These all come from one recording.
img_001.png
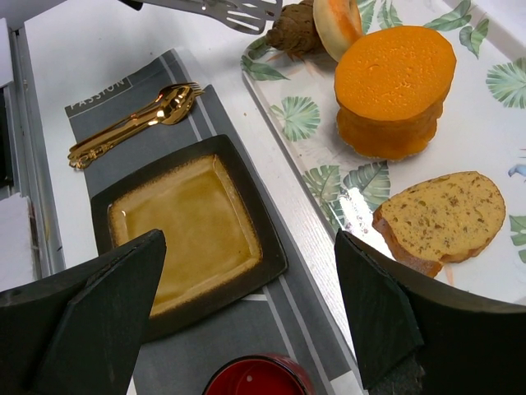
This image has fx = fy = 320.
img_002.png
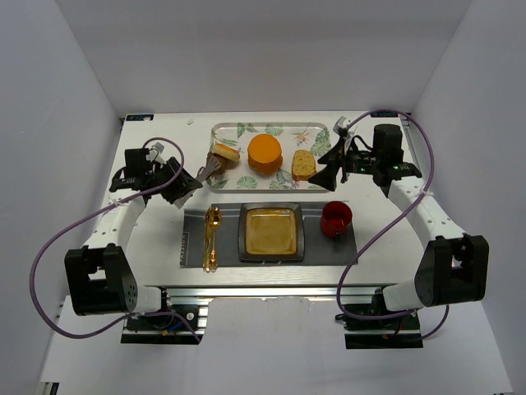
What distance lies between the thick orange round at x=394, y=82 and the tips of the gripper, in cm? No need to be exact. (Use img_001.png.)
24 cm
